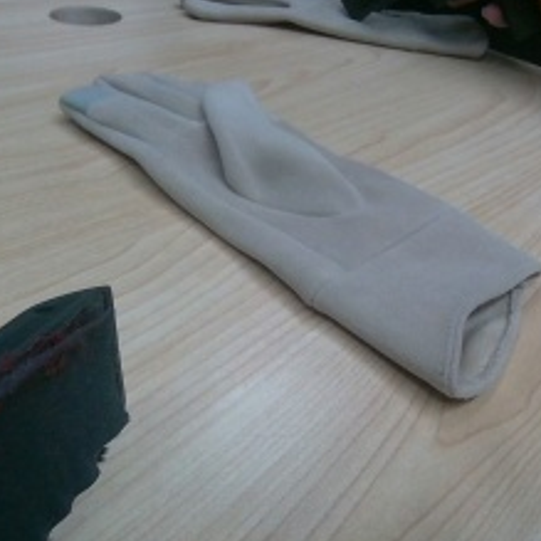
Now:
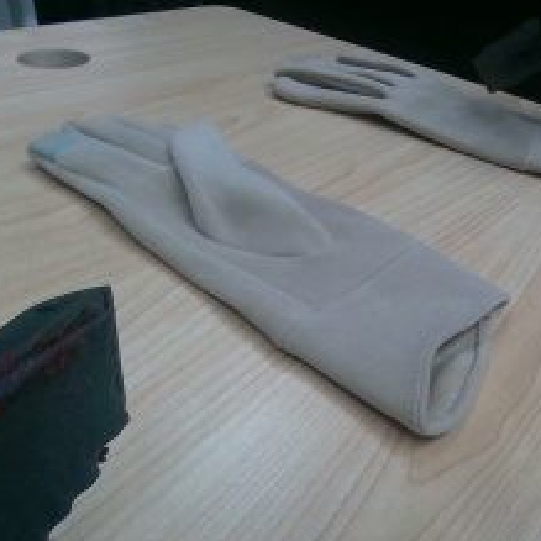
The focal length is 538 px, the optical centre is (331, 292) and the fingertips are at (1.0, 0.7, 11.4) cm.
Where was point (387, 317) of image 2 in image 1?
[419, 281]
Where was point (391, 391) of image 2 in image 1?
[422, 353]
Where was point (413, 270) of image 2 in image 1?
[446, 236]
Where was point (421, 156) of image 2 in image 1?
[455, 127]
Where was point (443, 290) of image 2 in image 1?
[476, 257]
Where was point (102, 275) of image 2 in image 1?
[130, 228]
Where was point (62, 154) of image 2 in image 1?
[95, 107]
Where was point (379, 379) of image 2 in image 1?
[409, 341]
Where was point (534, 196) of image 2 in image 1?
out of view
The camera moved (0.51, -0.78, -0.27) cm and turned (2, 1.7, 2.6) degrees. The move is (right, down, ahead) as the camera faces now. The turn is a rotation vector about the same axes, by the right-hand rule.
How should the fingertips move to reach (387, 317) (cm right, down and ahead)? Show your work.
Match in image 1: (419, 281)
Lens distortion: small
Without the rotation = (419, 281) rotated by (-2, -1.7, -2.6) degrees = (403, 296)
Disparity in y = 296 - 317 = -21 px
Pixels from centre = 296 - 292 = 4 px
Depth = (focal length * move down - pixels from centre * move ahead) / disparity = (538 * (-0.78) - 4 * (-0.27)) / (-21) = (-419.64 - (-1.08)) / (-21) = -418.56 / (-21) = 19.9 cm
Right of the camera = (x - centre x) * depth / focal length = (387 - 331) * 19.9 / 538 = 2.1 cm
Down from the camera = (y - centre y) * depth / focal length = (317 - 292) * 19.9 / 538 = 0.9 cm
Offset = (right, down, depth) - fingertips = (2.1, 0.9, 19.9) - (1.0, 0.7, 11.4) = (1.1, 0.2, 8.5) cm
Is that point where the fingertips would close? no
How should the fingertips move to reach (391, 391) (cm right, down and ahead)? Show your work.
Match in image 1: (422, 353)
Lens distortion: small
Without the rotation = (422, 353) rotated by (-2, -1.7, -2.6) degrees = (409, 368)
Disparity in y = 368 - 391 = -23 px
Pixels from centre = 368 - 292 = 76 px
Depth = (focal length * move down - pixels from centre * move ahead) / disparity = (538 * (-0.78) - 76 * (-0.27)) / (-23) = (-419.64 - (-20.52)) / (-23) = -399.12 / (-23) = 17.4 cm
Right of the camera = (x - centre x) * depth / focal length = (391 - 331) * 17.4 / 538 = 1.9 cm
Down from the camera = (y - centre y) * depth / focal length = (391 - 292) * 17.4 / 538 = 3.2 cm
Offset = (right, down, depth) - fingertips = (1.9, 3.2, 17.4) - (1.0, 0.7, 11.4) = (0.9, 2.5, 6.0) cm
Is that point where the fingertips would close? no
